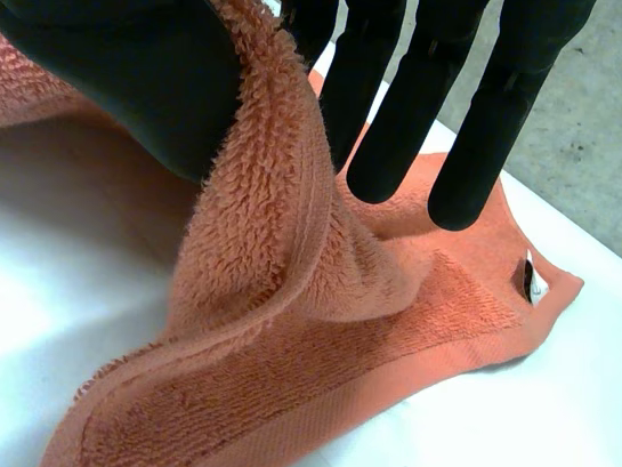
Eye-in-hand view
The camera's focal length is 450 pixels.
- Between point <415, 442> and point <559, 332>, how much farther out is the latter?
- 0.118 m behind.
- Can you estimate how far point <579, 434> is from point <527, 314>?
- approx 0.080 m
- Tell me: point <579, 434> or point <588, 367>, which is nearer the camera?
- Point <579, 434>.
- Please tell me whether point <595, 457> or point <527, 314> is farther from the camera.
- I'd go with point <527, 314>.
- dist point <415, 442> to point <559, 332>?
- 0.173 m or so.
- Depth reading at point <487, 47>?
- 0.589 m, roughly.
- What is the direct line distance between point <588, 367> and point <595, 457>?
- Roughly 0.077 m.
